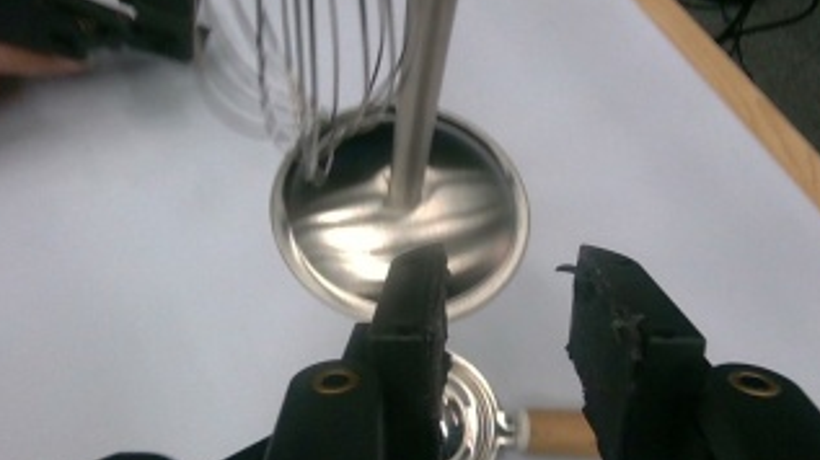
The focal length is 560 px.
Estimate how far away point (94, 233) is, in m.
0.29
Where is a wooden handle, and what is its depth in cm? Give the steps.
Location: (560, 432)
Opposite edges: (561, 409), (561, 453)
Apparent size = 453 - 409 = 44 px
Physical size ~ 2.1 cm
Depth = focal length * physical size / apparent size = 560 * 2.1 / 44 = 26.7 cm
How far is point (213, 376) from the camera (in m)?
0.27
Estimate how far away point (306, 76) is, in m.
0.36
